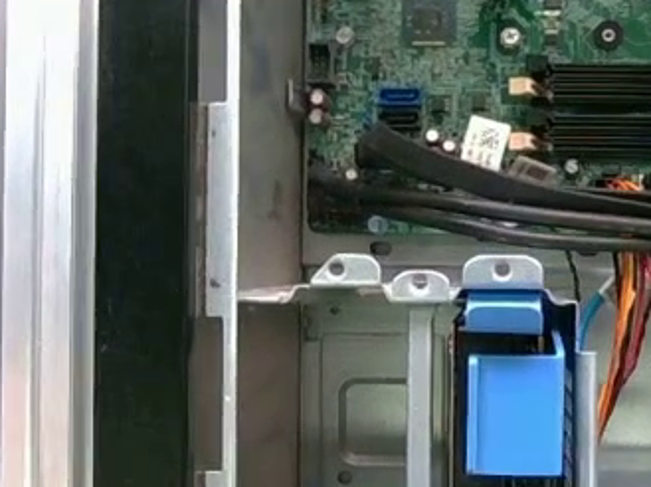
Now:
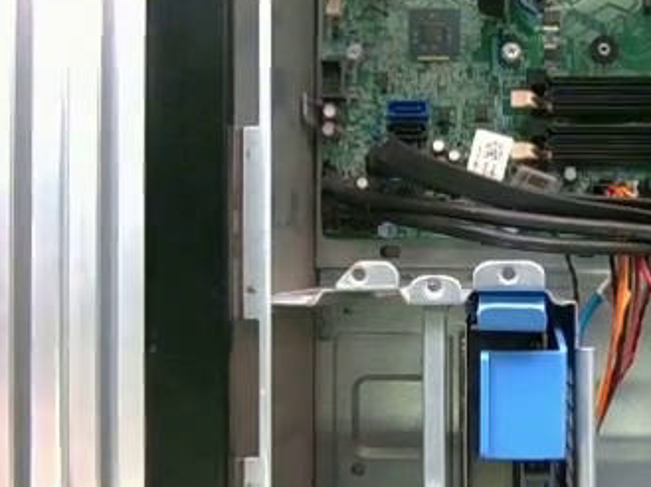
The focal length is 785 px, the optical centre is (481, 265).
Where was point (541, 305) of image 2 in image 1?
[536, 304]
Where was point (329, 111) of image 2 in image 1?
[317, 98]
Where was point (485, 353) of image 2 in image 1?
[474, 357]
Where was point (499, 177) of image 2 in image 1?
[495, 167]
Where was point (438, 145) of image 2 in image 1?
[432, 135]
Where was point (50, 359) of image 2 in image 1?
[21, 357]
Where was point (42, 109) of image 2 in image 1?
[16, 94]
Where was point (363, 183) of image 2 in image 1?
[352, 174]
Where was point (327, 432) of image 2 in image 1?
[313, 438]
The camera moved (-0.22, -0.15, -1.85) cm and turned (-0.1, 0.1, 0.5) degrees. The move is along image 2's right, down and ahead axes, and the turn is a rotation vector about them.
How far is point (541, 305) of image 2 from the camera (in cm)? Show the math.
Match in image 1: (536, 304)
Lens distortion: small
Without the rotation = (536, 304) rotated by (0.1, -0.1, -0.5) degrees = (535, 302)
Parallax in x = 535 − 541 = -6 px, too small to triangulate
Estimated depth ≈ 18.8 cm
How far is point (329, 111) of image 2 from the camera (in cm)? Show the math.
Match in image 1: (317, 98)
Lens distortion: small
Without the rotation = (317, 98) rotated by (0.1, -0.1, -0.5) degrees = (314, 98)
Parallax in x = 314 − 329 = -15 px
Pixels from centre = 314 − 481 = -167 px
Depth = (focal length × move right − pixels from centre × move ahead) / parallax = (785 × (-0.22) − (-167) × (-1.85)) / (-15) = (-172.7 − 308.95) / (-15) = -481.65 / (-15) = 32.1 cm
